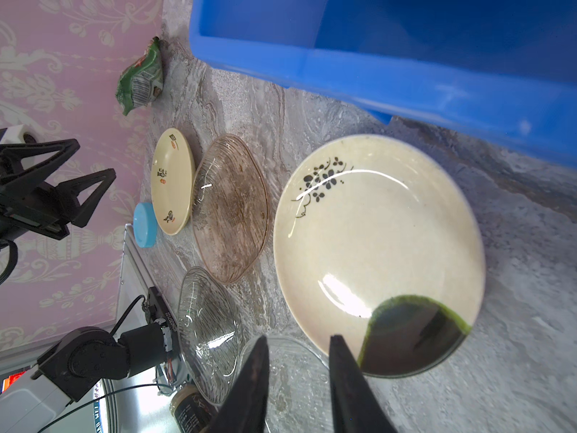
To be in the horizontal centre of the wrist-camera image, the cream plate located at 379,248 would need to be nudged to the left.
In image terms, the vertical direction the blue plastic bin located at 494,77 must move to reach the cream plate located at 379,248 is down.
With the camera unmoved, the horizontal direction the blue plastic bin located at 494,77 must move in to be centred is left.
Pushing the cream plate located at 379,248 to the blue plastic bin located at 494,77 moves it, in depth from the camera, closer
